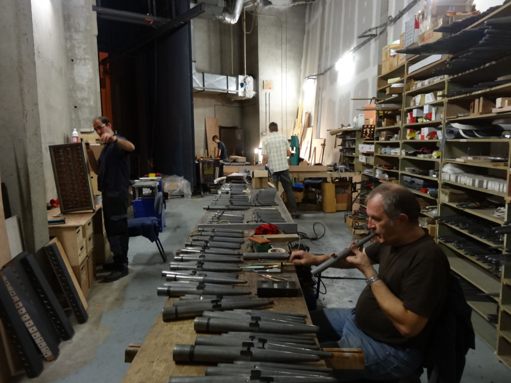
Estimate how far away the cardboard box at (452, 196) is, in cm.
308.2
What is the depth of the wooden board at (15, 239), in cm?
234.8
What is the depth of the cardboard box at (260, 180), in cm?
466.4
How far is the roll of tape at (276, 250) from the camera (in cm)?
203.9
